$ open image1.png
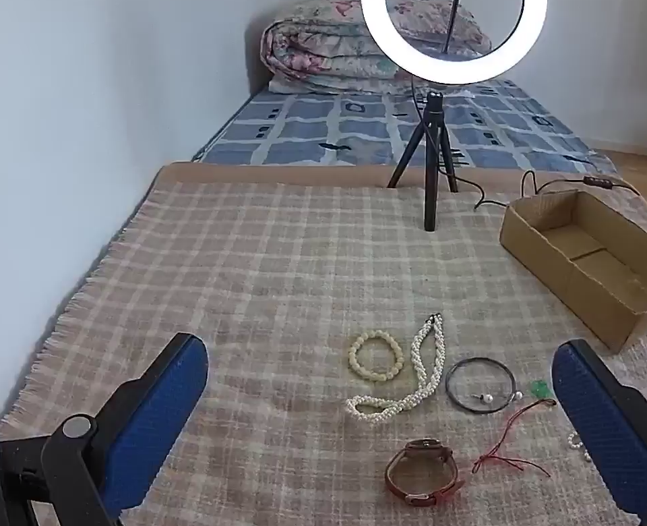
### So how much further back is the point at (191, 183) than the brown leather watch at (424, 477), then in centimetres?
41

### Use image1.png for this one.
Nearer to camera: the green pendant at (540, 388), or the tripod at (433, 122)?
green pendant

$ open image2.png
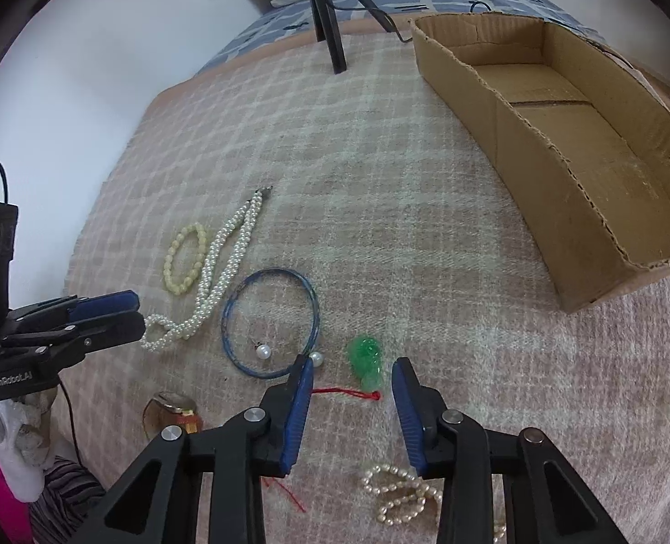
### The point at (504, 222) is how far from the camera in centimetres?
14

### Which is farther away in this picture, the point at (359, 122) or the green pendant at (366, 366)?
point at (359, 122)

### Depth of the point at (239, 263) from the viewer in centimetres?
19

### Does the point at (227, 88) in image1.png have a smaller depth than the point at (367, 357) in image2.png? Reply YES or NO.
NO

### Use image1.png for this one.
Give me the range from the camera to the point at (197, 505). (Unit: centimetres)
29

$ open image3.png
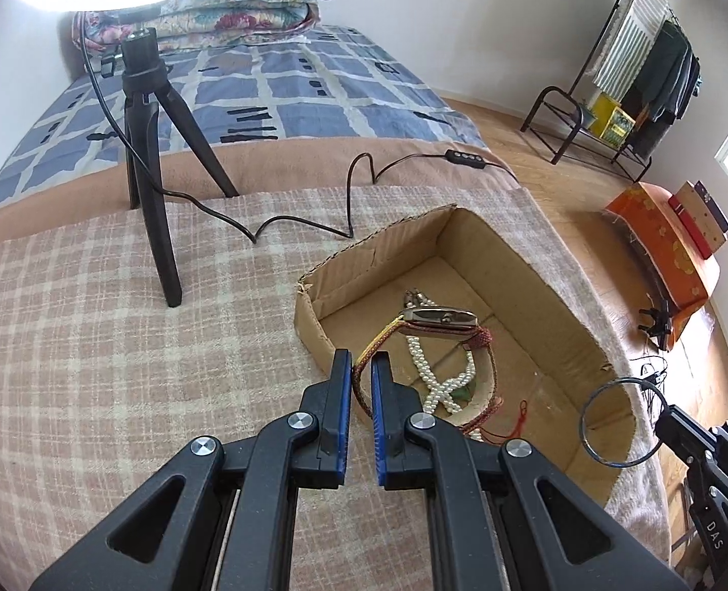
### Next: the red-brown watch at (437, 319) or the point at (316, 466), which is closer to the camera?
point at (316, 466)

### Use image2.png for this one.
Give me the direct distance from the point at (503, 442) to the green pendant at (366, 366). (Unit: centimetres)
8

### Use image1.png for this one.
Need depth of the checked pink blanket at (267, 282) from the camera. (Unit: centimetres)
51

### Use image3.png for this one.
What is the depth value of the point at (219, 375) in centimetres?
19

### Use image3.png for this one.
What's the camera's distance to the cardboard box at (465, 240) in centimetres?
26

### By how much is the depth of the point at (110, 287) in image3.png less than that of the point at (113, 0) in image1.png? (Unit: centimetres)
28

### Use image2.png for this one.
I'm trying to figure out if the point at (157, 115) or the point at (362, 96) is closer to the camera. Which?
point at (362, 96)

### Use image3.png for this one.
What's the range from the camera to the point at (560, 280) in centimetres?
32

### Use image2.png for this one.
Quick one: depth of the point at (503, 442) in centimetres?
6

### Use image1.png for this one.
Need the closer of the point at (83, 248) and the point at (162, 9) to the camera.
point at (83, 248)

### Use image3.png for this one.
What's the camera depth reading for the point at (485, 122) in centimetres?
138

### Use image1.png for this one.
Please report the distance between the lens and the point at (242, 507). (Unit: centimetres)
29

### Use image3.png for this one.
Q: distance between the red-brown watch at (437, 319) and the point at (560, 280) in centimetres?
29

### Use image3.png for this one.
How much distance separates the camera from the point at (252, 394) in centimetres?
19

